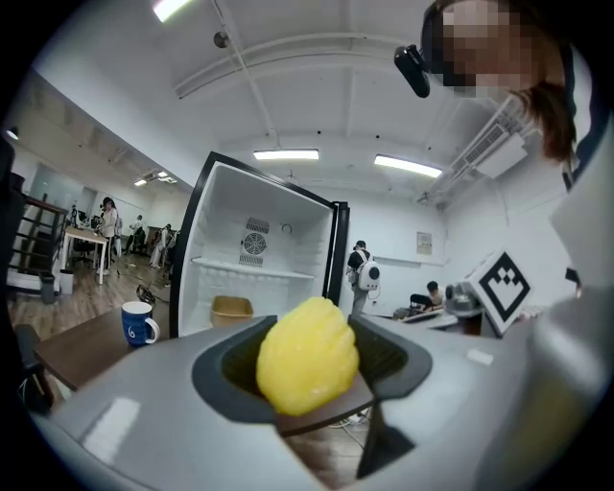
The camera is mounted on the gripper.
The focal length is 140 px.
[request] Order the spot at pixel (373, 304) and the spot at pixel (339, 286) by distance to the camera: which is closest? Answer in a sentence.
[reply] It looks like the spot at pixel (339, 286) is nearer.
[request] Let me know the depth of the spot at pixel (376, 177). (in m) No need to be exact. Tell me briefly.
[reply] Somewhere near 3.2 metres.
[request] Along the viewing direction, how far away is the spot at pixel (285, 143)? (in m) No need to be exact. Answer in a sentence.
[reply] That's 2.7 metres.
[request] From where this photo was taken, how far away is the spot at pixel (273, 260)? (in m) No need to be exact. Answer in a sentence.
[reply] That's 0.6 metres.
[request] Which has the larger depth value, the spot at pixel (389, 208) or the spot at pixel (225, 247)? Answer in a sentence.
[reply] I'd go with the spot at pixel (389, 208).
